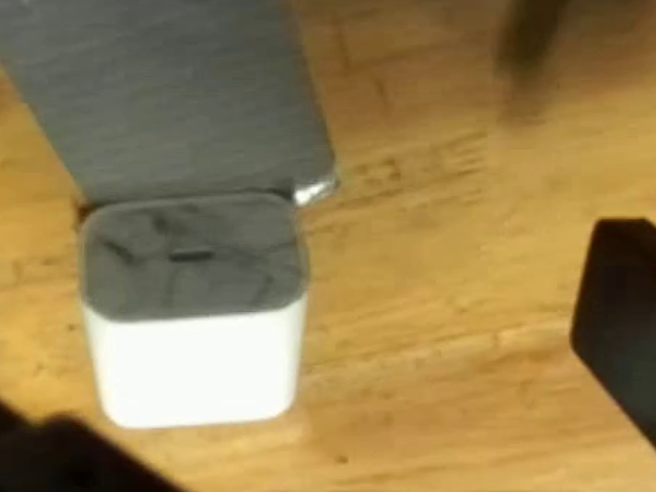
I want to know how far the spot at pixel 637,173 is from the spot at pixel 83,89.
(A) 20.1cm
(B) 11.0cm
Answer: B
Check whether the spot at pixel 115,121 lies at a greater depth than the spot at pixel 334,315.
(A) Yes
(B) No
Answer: B
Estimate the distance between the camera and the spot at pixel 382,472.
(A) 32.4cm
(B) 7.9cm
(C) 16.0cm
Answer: A
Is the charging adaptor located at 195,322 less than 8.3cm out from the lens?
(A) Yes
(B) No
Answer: B
